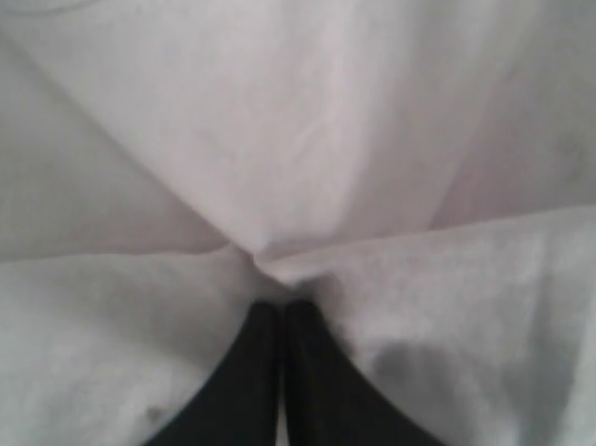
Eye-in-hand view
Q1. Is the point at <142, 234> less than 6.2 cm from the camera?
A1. no

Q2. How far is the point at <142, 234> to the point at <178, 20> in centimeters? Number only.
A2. 4.4

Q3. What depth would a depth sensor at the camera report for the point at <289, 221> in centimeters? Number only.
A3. 11.2

